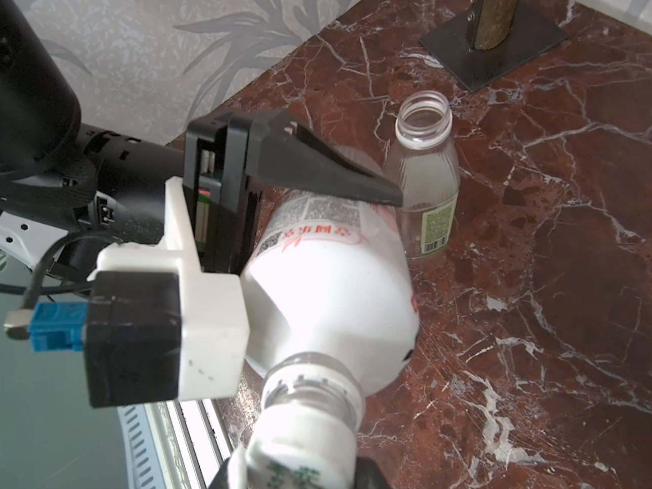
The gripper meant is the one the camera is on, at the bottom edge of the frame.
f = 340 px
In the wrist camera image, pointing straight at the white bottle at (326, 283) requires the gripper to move up.
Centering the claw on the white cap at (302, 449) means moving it 0 centimetres right and 2 centimetres up.
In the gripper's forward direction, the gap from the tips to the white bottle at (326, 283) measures 4 centimetres.
